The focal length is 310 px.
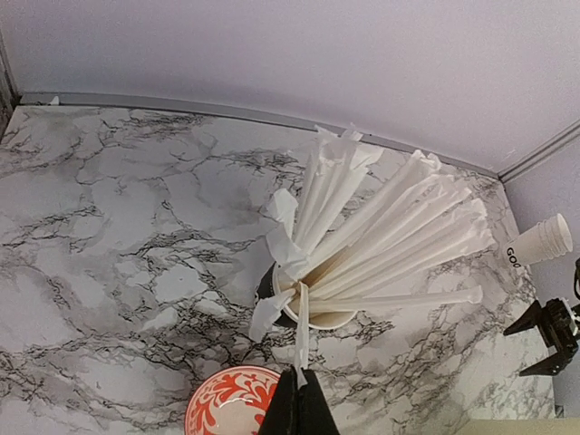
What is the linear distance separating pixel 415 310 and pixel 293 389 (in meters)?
0.405

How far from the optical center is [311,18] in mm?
330

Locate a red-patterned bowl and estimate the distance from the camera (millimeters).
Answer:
(232,405), 268 millimeters

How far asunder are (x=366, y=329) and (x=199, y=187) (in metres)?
0.283

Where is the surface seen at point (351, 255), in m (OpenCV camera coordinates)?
(0.048, 0.027, 0.259)

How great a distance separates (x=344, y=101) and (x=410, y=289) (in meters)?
0.323

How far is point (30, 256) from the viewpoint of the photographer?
9.73 inches

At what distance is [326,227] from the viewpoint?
0.204m

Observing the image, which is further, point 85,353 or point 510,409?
point 510,409

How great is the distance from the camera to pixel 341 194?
0.175 metres

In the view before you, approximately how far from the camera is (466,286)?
19.79 inches

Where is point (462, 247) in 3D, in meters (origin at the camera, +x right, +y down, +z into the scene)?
(0.127, 0.018, 0.209)

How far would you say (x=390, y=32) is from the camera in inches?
13.96

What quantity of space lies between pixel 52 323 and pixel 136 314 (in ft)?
0.318

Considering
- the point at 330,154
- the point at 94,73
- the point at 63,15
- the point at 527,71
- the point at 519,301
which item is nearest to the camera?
the point at 330,154

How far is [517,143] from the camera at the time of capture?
0.641 meters

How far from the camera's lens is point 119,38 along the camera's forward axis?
0.980 feet

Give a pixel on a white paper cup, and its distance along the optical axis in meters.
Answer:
(541, 243), 0.506 meters

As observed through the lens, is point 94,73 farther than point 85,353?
Yes
